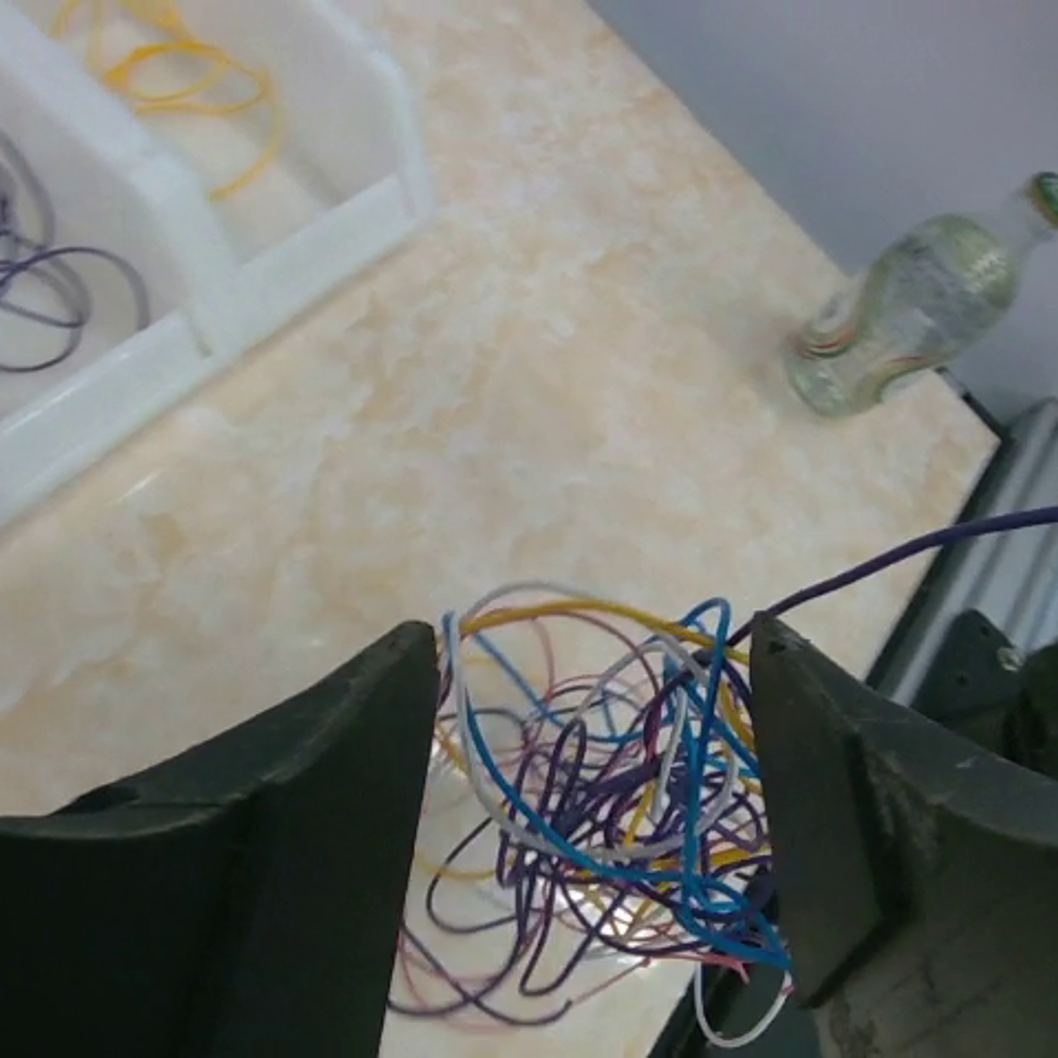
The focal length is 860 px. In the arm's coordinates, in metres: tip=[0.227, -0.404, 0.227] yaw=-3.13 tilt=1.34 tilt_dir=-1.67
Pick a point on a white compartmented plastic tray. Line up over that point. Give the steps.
White compartmented plastic tray: pixel (232, 265)
Going straight down, the gripper lands at: (358, 798)
Error right in the image: about -0.080 m
Error up in the image: about 0.180 m
Image right, in the arm's axes = (cos(yaw), sin(yaw)) = (cos(-3.13), sin(-3.13)) = (-1.000, -0.012)
Image up, in the arm's axes = (-sin(yaw), cos(yaw)) = (0.012, -1.000)
Move = error right * image right + error up * image up = -0.080 * (-1.000, -0.012) + 0.180 * (0.012, -1.000) = (0.082, -0.179) m
New position = tip + move = (0.227, -0.404) + (0.082, -0.179) = (0.309, -0.583) m
Distance to move = sqrt(0.082^2 + (-0.179)^2) = 0.197 m
Already lined up (within 0.02 m)? 0.197 >= 0.02, so no
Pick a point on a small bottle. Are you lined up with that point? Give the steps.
Small bottle: pixel (942, 285)
Going straight down, the gripper lands at: (358, 798)
Error right in the image: about 0.232 m
Error up in the image: about 0.242 m
Image right, in the arm's axes = (cos(yaw), sin(yaw)) = (cos(-3.13), sin(-3.13)) = (-1.000, -0.012)
Image up, in the arm's axes = (-sin(yaw), cos(yaw)) = (0.012, -1.000)
Move = error right * image right + error up * image up = 0.232 * (-1.000, -0.012) + 0.242 * (0.012, -1.000) = (-0.229, -0.245) m
New position = tip + move = (0.227, -0.404) + (-0.229, -0.245) = (-0.002, -0.649) m
Distance to move = sqrt((-0.229)^2 + (-0.245)^2) = 0.335 m
Lined up (within 0.02 m)? 0.335 >= 0.02, so no
